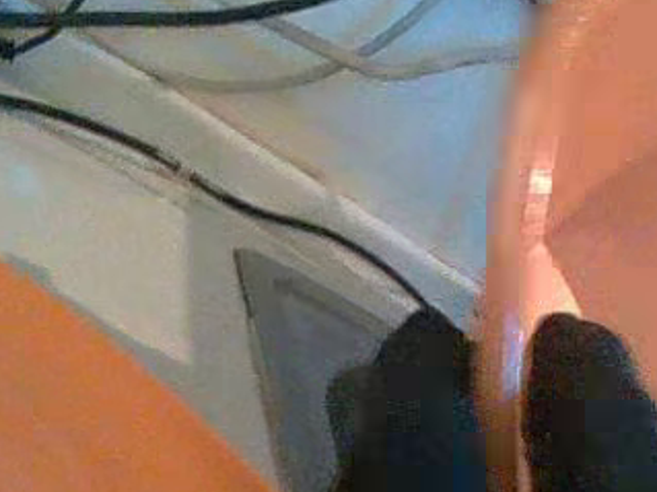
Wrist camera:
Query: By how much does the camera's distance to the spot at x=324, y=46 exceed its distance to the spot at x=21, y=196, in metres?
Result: 0.115 meters
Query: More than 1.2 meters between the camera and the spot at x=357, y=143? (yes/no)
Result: No
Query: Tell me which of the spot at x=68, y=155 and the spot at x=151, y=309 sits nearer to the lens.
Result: The spot at x=151, y=309
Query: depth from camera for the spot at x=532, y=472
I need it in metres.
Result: 0.074 meters
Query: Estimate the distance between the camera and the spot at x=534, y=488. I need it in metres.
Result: 0.073 meters
